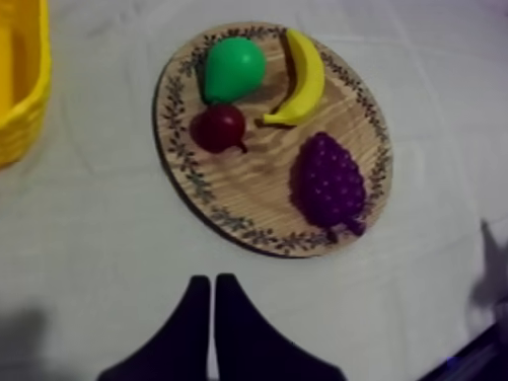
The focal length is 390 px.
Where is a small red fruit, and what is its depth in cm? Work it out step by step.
Pixel: (219, 127)
Opposite edges: (219, 104), (219, 152)
Size in the image = 152 - 104 = 48 px
Actual size ≈ 5.3 cm
Distance from the camera = focal length × actual size / size in the image = 390 × 5.3 / 48 = 43.1 cm
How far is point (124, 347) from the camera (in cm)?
35.7
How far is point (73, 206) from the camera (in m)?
0.388
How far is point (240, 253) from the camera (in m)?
0.417
